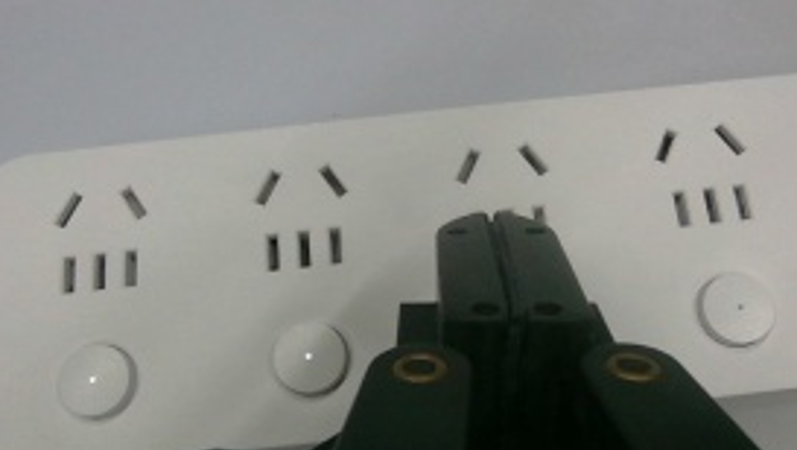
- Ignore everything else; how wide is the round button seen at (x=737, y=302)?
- approximately 0.6 inches
